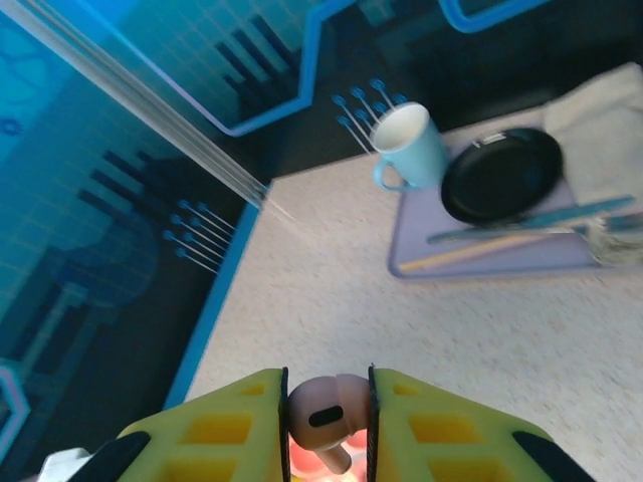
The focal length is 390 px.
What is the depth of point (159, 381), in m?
0.733
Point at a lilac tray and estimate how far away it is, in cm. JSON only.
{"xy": [472, 256], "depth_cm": 47.5}
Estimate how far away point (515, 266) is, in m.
0.439
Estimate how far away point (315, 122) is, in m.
0.694
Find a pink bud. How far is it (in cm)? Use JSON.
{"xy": [324, 414], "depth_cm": 8.4}
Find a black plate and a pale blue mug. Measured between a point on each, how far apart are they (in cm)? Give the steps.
Black plate: pixel (502, 176), depth: about 49.9 cm
Pale blue mug: pixel (412, 146), depth: about 50.4 cm
Offset in the image plane: about 12.1 cm
Depth offset = 50.4 - 49.9 = 0.5 cm
Total distance = sqrt(offset in the image plane^2 + depth offset^2) = sqrt(12.1^2 + 0.5^2) = 12.1 cm
